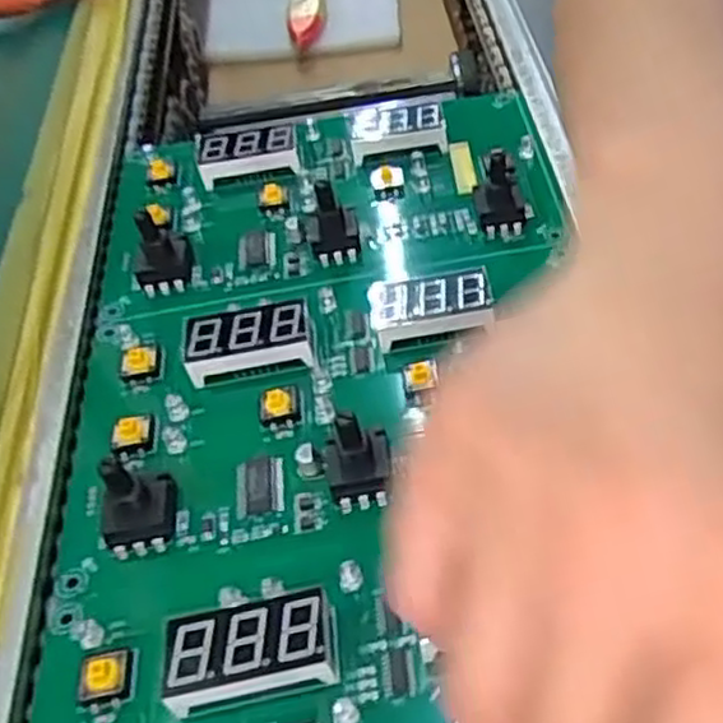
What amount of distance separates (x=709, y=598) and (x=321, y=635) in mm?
115

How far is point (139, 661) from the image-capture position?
0.744 ft

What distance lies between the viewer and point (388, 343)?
10.79 inches

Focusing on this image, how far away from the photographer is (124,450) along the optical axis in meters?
0.269

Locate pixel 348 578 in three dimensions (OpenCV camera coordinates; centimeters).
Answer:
(-0.2, 5.6, 22.6)

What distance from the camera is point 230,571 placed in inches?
9.41

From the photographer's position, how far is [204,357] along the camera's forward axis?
275mm

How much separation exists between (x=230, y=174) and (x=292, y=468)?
5.55 inches

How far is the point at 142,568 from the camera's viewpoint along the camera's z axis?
0.801 feet

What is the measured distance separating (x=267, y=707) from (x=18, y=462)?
105mm

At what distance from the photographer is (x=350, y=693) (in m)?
0.210

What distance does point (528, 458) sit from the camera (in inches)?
5.22

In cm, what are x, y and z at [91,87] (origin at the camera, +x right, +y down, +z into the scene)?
(-11.5, -12.2, 39.6)

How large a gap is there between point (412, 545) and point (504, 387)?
33 millimetres

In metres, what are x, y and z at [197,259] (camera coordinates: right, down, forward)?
(-0.057, -0.038, 0.321)

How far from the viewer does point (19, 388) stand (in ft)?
0.913
